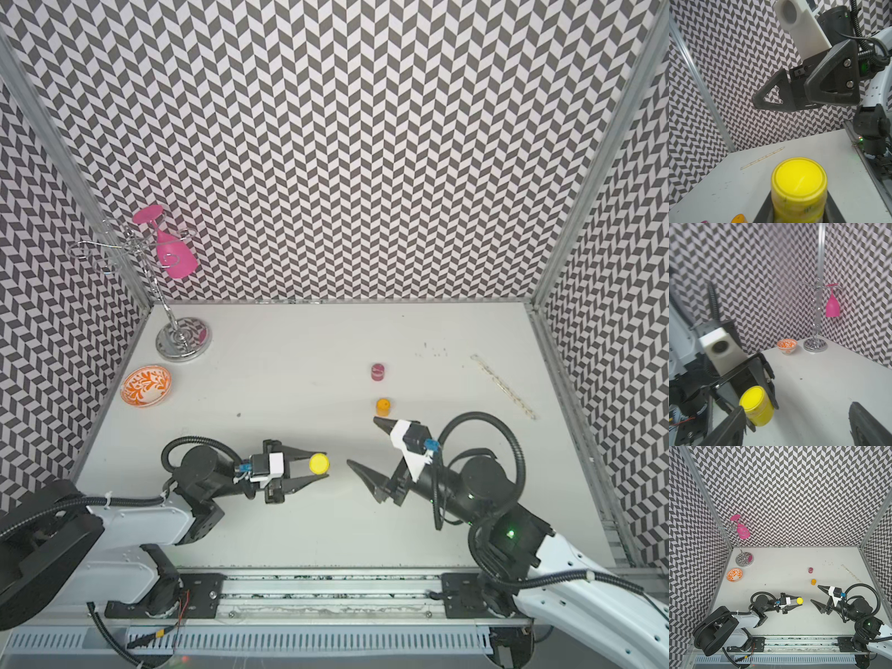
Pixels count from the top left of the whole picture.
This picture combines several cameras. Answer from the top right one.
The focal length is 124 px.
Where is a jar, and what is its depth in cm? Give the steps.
Pixel: (799, 195)
Opposite edges: (771, 190), (827, 190)
Apparent size = 827 - 771 = 56 px
True size ≈ 2.8 cm
Depth = focal length · true size / apparent size = 124 · 2.8 / 56 = 6.2 cm
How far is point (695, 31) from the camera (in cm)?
62.3
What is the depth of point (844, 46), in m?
0.129
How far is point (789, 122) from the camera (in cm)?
72.5
